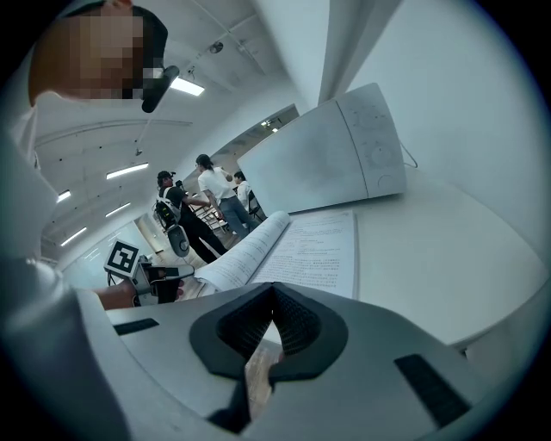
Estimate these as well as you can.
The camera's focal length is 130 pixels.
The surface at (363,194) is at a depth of 0.283m.
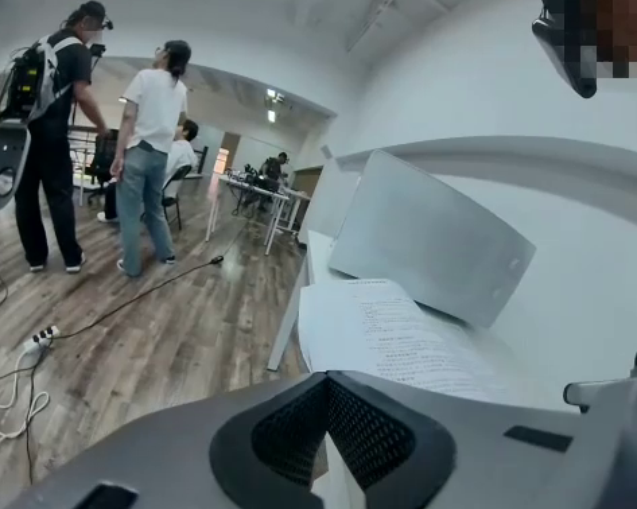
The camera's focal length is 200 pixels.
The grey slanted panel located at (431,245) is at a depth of 0.375m.
